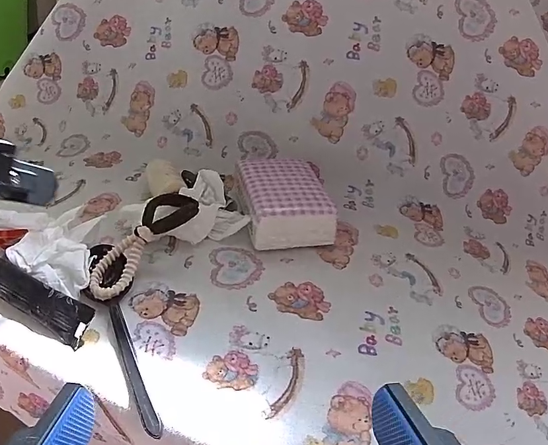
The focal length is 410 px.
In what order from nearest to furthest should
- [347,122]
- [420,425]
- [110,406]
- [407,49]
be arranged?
[420,425] < [110,406] < [407,49] < [347,122]

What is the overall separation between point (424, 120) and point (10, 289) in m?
0.311

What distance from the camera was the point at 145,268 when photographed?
0.735 feet

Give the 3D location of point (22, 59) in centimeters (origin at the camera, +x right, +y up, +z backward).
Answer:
(-22.8, 16.2, -30.6)

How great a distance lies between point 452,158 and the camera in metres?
0.310

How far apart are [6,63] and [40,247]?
43.1cm

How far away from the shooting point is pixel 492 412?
169mm

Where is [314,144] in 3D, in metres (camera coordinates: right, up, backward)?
(0.033, 0.063, -0.322)

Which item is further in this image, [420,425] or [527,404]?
[527,404]

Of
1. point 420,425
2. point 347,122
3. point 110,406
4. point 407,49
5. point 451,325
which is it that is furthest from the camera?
point 347,122

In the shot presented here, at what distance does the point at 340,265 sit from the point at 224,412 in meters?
0.122

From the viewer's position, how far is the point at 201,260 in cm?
23.5

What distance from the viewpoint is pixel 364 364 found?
0.187 metres

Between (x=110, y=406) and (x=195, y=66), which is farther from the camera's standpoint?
(x=195, y=66)

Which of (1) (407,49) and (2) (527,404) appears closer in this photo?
(2) (527,404)

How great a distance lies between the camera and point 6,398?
20.7 centimetres

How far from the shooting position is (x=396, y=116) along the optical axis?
1.003ft

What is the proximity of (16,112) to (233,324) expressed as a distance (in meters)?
0.316

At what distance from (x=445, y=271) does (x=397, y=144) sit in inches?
4.38

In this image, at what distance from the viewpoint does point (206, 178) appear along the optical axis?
0.850 ft

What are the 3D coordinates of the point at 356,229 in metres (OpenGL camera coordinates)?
(0.058, -0.004, -0.281)

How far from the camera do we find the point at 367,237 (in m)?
0.274

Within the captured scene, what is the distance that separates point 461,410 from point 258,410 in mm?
101
